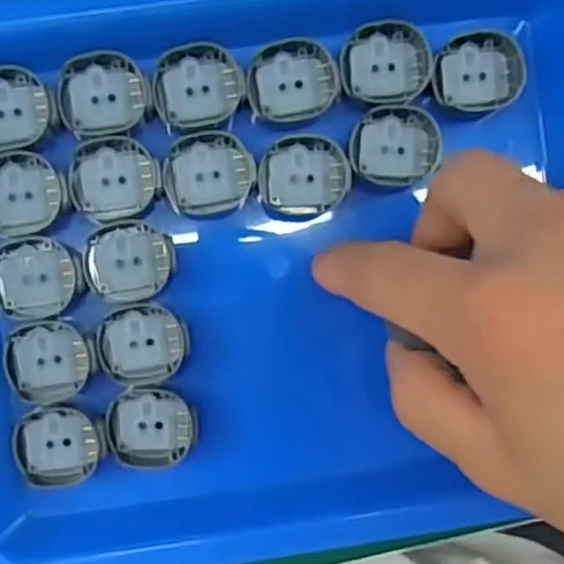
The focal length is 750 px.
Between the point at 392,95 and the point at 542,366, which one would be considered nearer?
the point at 542,366

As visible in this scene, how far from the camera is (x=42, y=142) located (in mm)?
231

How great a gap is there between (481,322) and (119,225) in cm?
12.1

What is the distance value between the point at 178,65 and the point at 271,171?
4.4 centimetres

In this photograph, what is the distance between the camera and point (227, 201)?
241 millimetres

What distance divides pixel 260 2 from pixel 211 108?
0.041m

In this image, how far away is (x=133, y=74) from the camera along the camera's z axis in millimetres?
237

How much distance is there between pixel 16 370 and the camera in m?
0.232

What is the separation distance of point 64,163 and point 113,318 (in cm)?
5.1

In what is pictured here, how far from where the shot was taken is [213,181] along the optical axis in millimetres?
240

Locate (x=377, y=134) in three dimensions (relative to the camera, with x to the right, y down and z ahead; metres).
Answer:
(0.031, -0.048, 0.247)

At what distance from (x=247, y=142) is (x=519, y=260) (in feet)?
0.335

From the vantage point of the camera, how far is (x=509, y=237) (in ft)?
0.596

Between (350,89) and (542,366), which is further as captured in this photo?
(350,89)

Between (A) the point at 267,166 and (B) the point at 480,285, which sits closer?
(B) the point at 480,285

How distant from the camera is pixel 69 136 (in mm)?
235

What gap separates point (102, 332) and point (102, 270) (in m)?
0.020

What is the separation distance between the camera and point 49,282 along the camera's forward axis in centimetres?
23.5

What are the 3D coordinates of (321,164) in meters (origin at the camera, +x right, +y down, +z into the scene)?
(0.012, -0.038, 0.244)

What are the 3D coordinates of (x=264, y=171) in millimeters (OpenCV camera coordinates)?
(-6, -35, 242)

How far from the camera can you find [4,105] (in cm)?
23.3
